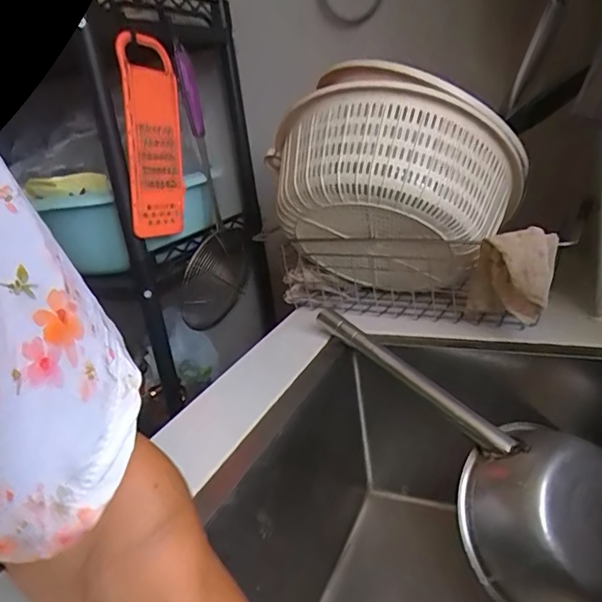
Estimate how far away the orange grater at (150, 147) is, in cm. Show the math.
Opposite edges: (142, 34), (163, 236)
True size ≈ 26.8 cm
Size in pixels = sqrt((163 - 142)^2 + (236 - 34)^2) = 203 px
Focal length ≈ 540 px
Distance = focal length * true size / size in pixels = 540 * 26.8 / 203 = 71.3 cm
